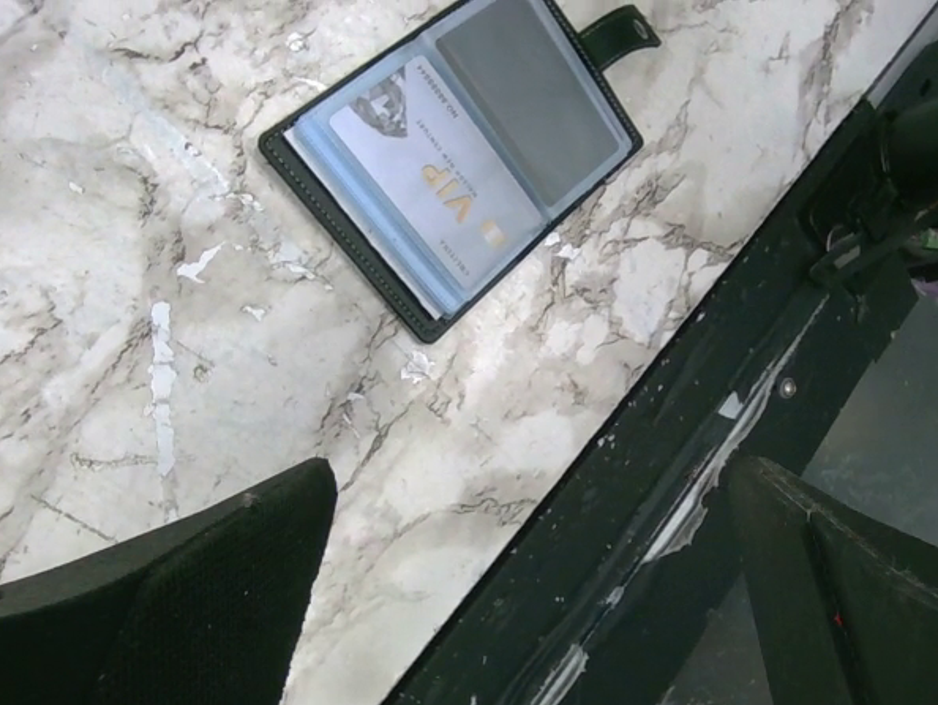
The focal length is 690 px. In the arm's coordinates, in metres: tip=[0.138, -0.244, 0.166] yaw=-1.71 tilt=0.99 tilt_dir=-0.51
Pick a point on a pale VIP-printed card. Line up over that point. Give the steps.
Pale VIP-printed card: at (408, 131)
Where the gripper would land: (357, 437)
Error right in the picture ≈ 0.015 m
Error up in the picture ≈ 0.125 m
Picture right, in the arm's axes = (cos(yaw), sin(yaw)) = (cos(-1.71), sin(-1.71)) = (-0.139, -0.990)
Picture up, in the arm's axes = (-sin(yaw), cos(yaw)) = (0.990, -0.139)
Move = error right × picture right + error up × picture up = 0.015 × (-0.139, -0.990) + 0.125 × (0.990, -0.139) = (0.122, -0.032) m
Goal = tip + move = (0.138, -0.244) + (0.122, -0.032) = (0.260, -0.276) m
Length of the move = √(0.122² + (-0.032)²) = 0.126 m
Lined up before moving (within 0.02 m)? 0.126 ≥ 0.02, so no
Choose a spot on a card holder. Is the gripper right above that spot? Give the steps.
Card holder: at (444, 155)
Where the gripper would land: (357, 437)
Error right in the picture ≈ 0.031 m
Error up in the picture ≈ 0.118 m
Picture right, in the arm's axes = (cos(yaw), sin(yaw)) = (cos(-1.71), sin(-1.71)) = (-0.139, -0.990)
Picture up, in the arm's axes = (-sin(yaw), cos(yaw)) = (0.990, -0.139)
Move = error right × picture right + error up × picture up = 0.031 × (-0.139, -0.990) + 0.118 × (0.990, -0.139) = (0.113, -0.047) m
Goal = tip + move = (0.138, -0.244) + (0.113, -0.047) = (0.251, -0.291) m
Length of the move = √(0.113² + (-0.047)²) = 0.122 m
Lined up (within 0.02 m)? 0.122 ≥ 0.02, so no
